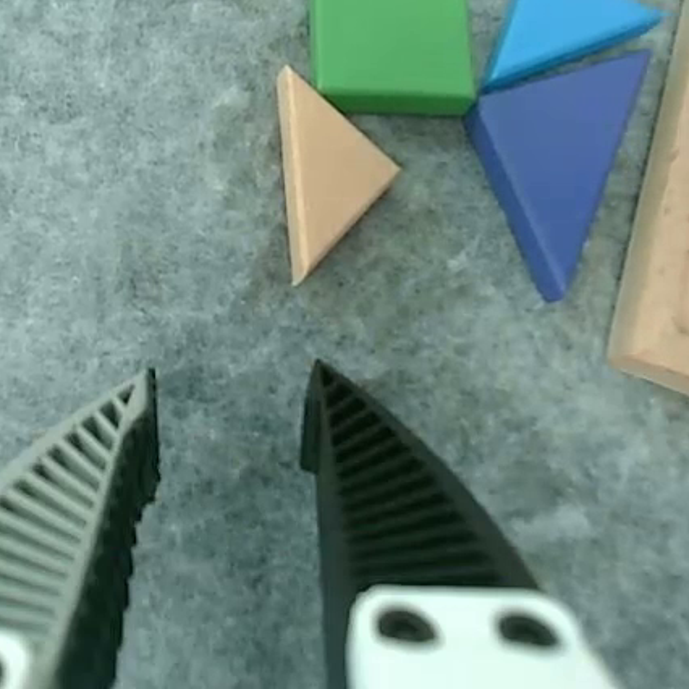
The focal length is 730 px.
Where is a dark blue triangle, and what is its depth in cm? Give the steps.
Location: (547, 135)
Edge pixels: (468, 130), (606, 179)
Apparent size = √((606 − 468)² + (179 − 130)²) = 146 px
Actual size ≈ 3.1 cm
Depth = focal length × actual size ÷ apparent size = 730 × 3.1 ÷ 146 = 15.5 cm
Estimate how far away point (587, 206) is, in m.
0.16
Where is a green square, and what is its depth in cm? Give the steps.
Location: (388, 16)
Edge pixels: (311, 36), (469, 36)
Apparent size = 469 − 311 = 158 px
Actual size ≈ 3.5 cm
Depth = focal length × actual size ÷ apparent size = 730 × 3.5 ÷ 158 = 16.2 cm
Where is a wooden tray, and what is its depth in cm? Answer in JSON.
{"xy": [683, 321], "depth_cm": 16.1}
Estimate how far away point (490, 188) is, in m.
0.17
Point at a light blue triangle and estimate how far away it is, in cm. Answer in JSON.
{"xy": [565, 18], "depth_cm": 16.8}
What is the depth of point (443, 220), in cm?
16.3
